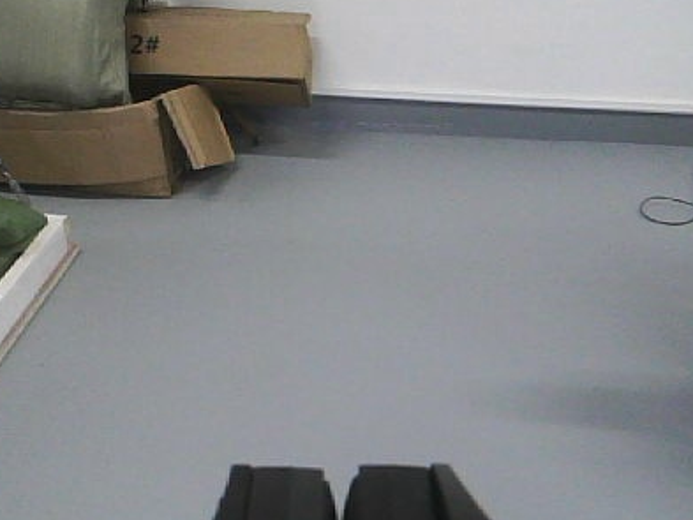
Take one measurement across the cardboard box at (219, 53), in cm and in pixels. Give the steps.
True size ≈ 24.6 cm
Endpoints: (218, 99), (221, 9)
Size in the image = √((221 - 218)² + (99 - 9)²) = 90 px
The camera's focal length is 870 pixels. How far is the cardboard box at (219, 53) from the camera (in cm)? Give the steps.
Distance = focal length × true size / size in the image = 870 × 24.6 / 90 = 237.8 cm
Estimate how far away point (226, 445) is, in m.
1.506
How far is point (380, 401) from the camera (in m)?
1.617
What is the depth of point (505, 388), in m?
1.654
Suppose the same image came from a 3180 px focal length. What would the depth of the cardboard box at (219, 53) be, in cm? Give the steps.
Distance = focal length × true size / size in the image = 3180 × 24.6 / 90 = 869.2 cm
